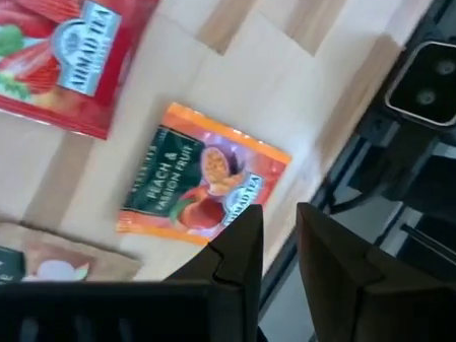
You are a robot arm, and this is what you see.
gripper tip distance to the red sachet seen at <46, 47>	102 mm
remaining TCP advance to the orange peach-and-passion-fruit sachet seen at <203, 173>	55 mm
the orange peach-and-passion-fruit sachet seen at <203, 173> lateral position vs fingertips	34 mm to the left
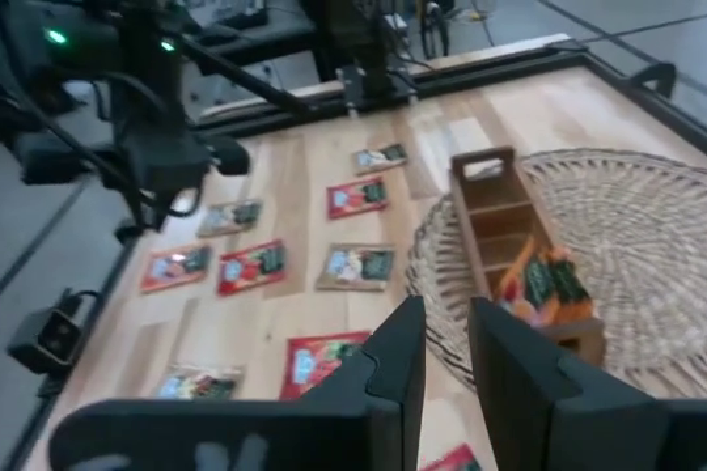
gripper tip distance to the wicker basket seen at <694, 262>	375 mm
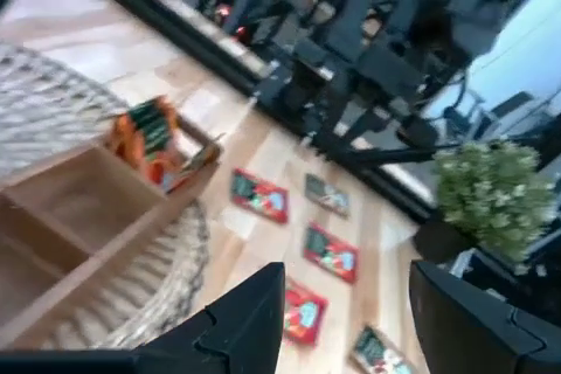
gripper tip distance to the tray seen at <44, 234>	210 mm
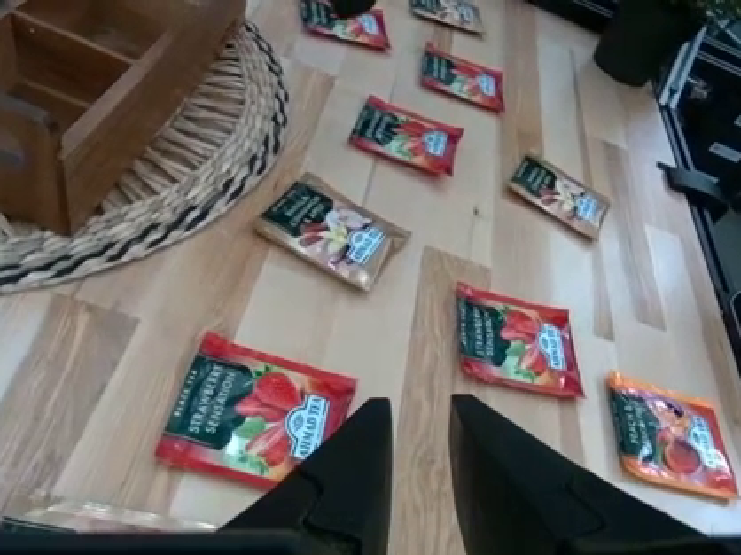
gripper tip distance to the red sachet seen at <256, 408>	162 mm
